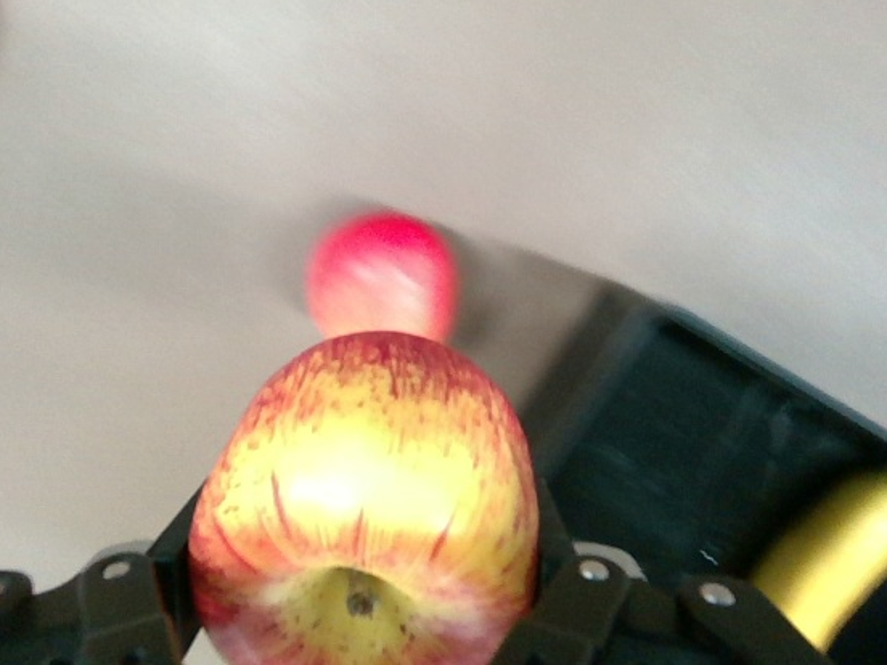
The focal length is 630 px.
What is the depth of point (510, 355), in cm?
36.6
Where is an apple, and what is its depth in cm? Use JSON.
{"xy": [370, 497], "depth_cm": 10.4}
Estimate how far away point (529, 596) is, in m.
0.115
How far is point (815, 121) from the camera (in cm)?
32.4
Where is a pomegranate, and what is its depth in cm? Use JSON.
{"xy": [383, 275], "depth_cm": 29.4}
